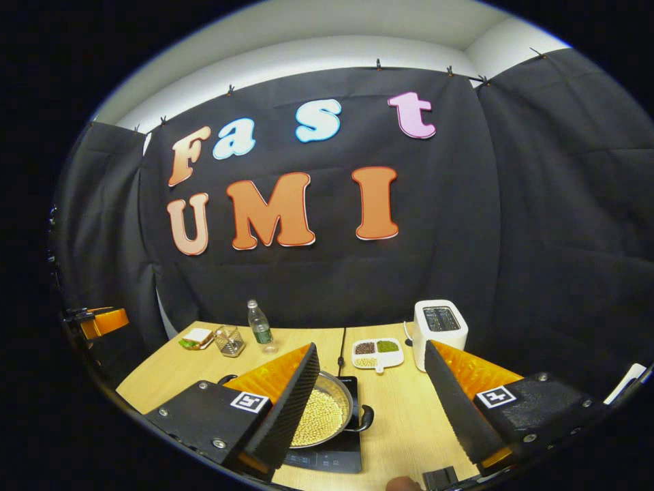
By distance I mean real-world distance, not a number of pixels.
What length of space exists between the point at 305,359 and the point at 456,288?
2.806 ft

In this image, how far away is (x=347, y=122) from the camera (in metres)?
0.76

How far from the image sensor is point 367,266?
0.82 metres

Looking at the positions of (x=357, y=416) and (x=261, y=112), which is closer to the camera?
(x=357, y=416)

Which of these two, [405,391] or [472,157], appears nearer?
[405,391]

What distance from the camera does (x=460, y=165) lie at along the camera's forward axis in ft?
2.33

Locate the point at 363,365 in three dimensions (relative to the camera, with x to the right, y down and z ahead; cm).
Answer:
(8.6, 37.7, 51.7)

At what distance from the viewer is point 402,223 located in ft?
2.55

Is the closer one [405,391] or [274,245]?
[405,391]

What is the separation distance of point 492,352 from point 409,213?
0.84 metres

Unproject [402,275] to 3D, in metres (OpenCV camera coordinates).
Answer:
(0.291, 0.134, 0.801)

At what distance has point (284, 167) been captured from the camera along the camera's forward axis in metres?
0.82

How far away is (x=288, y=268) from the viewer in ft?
2.84

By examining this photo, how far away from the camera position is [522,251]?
596 mm

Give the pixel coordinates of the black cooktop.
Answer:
(328,459)

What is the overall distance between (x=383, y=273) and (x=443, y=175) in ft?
1.65

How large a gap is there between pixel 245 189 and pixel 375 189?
0.53m

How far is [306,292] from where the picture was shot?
0.87 metres
